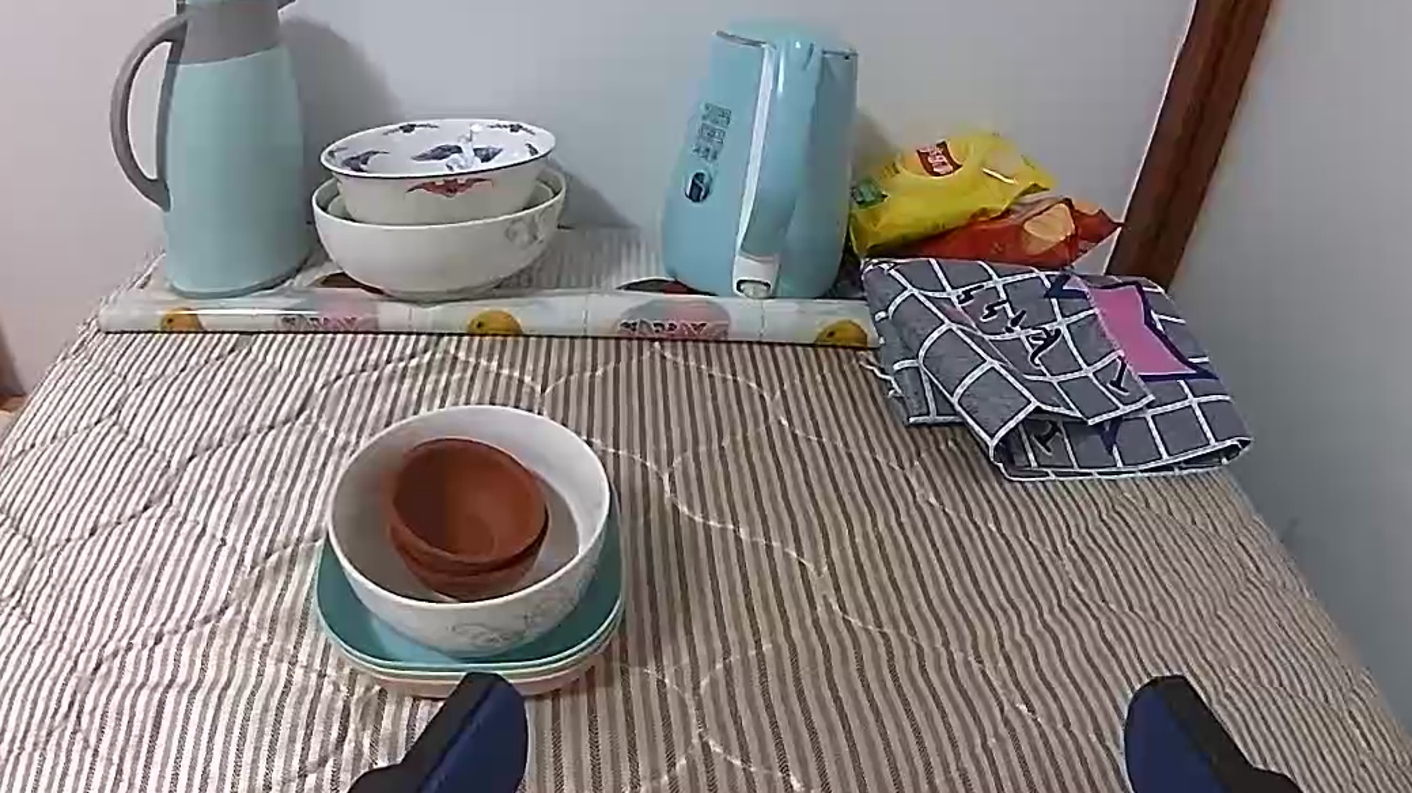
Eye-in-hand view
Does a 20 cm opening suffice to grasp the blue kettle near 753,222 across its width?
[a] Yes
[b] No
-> [a]
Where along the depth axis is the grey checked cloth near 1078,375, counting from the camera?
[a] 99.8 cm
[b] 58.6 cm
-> [b]
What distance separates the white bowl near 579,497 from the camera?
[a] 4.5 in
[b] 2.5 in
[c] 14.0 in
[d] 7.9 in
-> [c]
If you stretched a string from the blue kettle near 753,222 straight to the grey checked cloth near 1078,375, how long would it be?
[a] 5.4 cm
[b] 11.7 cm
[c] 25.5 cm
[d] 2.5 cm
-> [c]
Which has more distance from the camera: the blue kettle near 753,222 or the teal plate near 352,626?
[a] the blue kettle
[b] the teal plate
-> [a]
